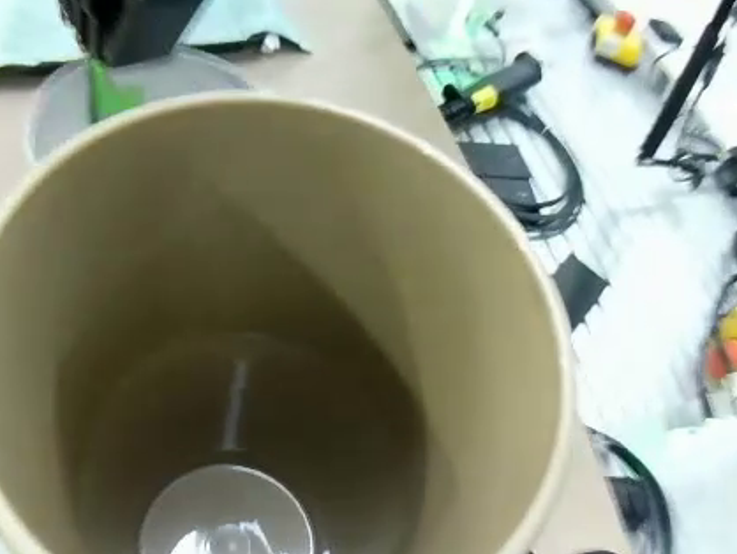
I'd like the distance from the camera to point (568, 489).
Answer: 16.7 inches.
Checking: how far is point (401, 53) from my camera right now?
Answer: 26.5 inches.
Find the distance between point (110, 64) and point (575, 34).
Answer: 40.2 inches.
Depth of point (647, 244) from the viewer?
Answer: 30.7 inches.
